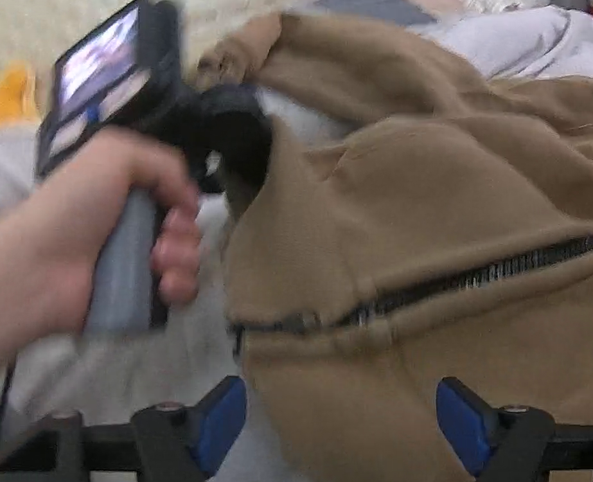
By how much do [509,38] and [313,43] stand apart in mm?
308

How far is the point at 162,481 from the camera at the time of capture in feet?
0.215

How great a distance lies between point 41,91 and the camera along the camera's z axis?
2.431ft

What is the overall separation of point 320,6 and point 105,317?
0.746 metres

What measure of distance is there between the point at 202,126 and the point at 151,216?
55mm

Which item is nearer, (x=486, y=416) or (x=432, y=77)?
(x=486, y=416)

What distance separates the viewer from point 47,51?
2.381ft

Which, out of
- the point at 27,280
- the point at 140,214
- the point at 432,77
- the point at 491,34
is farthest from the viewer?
the point at 491,34

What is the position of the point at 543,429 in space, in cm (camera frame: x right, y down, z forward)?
(4.6, 3.5, 7.7)

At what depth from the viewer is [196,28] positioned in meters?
0.808

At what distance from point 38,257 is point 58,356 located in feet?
0.366

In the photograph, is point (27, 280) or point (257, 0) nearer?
point (27, 280)

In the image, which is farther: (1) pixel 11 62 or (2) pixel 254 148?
(1) pixel 11 62

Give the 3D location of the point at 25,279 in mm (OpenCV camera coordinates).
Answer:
(-108, 13, 168)

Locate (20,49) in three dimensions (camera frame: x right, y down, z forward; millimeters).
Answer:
(-496, -347, 704)

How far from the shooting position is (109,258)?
0.648ft

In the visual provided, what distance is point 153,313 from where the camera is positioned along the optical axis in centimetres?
20.7

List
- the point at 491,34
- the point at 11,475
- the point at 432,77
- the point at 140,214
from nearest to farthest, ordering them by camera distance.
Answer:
the point at 11,475, the point at 140,214, the point at 432,77, the point at 491,34

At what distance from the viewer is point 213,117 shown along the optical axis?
0.237m

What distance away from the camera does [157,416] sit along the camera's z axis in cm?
8.9

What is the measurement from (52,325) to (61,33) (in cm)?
75.0

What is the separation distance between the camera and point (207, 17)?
0.810m

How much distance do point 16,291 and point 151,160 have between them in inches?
3.33
